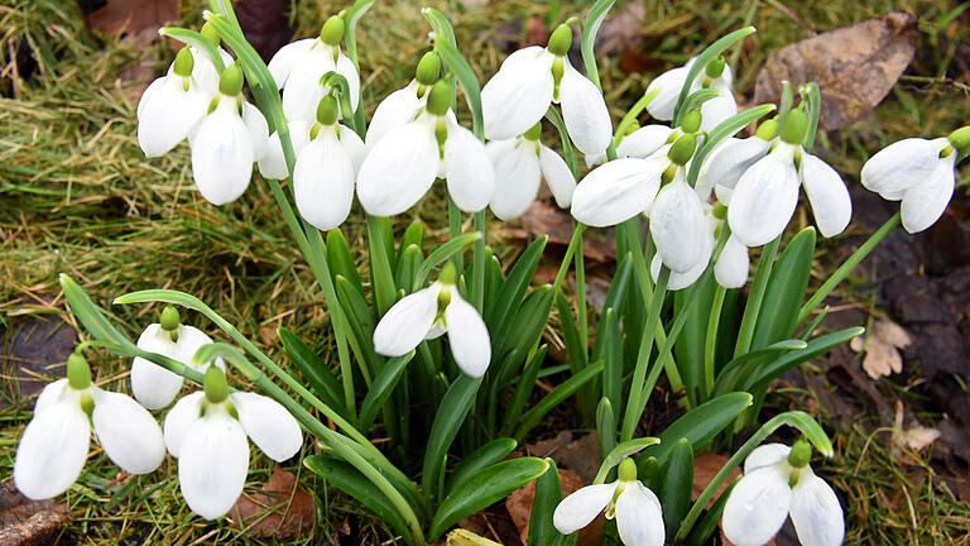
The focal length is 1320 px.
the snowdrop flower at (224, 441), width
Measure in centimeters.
~2.5 cm.

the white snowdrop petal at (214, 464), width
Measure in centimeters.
~1.3 cm.

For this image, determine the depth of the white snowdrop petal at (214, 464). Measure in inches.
~10.0 in.

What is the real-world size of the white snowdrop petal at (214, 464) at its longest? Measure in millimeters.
~21 mm.

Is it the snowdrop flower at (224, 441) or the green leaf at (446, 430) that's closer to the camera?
The snowdrop flower.

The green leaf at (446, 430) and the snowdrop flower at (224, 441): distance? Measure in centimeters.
~8.3 cm.

